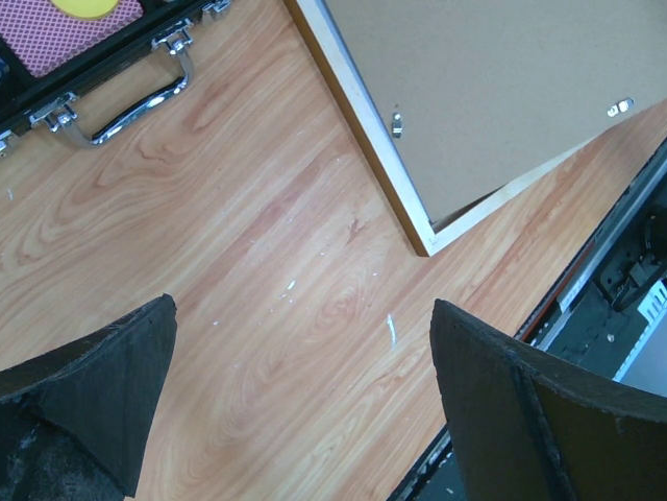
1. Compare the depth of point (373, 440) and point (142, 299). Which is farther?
Point (373, 440)
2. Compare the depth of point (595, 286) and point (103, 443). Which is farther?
Point (595, 286)
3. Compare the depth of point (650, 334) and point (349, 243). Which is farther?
Point (650, 334)
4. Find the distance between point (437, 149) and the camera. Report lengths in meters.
~0.411 m
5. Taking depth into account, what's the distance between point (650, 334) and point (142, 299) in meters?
~0.565 m
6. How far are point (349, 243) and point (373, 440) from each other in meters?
~0.184 m
